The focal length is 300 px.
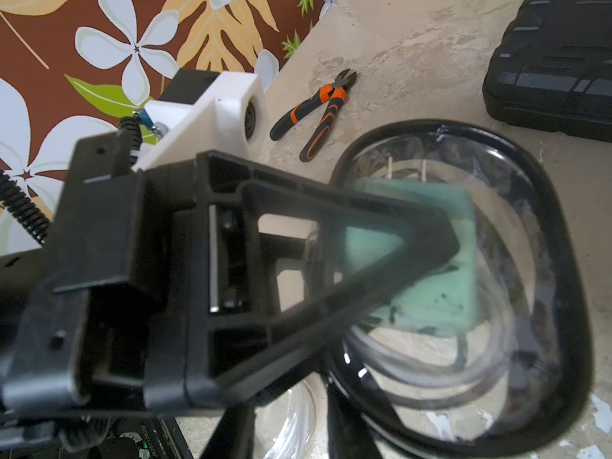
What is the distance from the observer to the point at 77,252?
0.060m

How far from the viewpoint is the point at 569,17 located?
0.965 ft

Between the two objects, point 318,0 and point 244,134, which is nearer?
point 244,134

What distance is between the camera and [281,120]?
1.569 feet

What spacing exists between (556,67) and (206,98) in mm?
317

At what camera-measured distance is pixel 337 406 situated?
0.083m

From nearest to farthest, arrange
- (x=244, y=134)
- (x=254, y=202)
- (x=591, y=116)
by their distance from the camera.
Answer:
(x=254, y=202) → (x=244, y=134) → (x=591, y=116)

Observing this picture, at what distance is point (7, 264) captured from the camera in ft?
0.297

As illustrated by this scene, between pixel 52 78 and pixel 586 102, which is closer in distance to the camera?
pixel 586 102

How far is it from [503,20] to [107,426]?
0.547 meters

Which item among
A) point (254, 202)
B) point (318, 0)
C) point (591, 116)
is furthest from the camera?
point (318, 0)

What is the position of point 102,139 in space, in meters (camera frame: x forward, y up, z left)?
(0.076, 0.022, 0.054)

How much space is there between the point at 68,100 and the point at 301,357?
502 mm

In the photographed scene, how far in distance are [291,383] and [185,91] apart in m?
0.127

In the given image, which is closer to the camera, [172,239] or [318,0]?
[172,239]

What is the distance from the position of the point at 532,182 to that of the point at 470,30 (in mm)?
425

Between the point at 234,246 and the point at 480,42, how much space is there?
468 mm

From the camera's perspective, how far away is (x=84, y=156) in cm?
7.3

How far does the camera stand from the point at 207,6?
476 millimetres

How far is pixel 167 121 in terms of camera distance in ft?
0.440

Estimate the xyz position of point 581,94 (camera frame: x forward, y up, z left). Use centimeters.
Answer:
(27.3, 10.9, -23.7)

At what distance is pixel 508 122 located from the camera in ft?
1.129

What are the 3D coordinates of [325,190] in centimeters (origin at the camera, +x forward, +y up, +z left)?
(9.6, 1.1, -0.6)
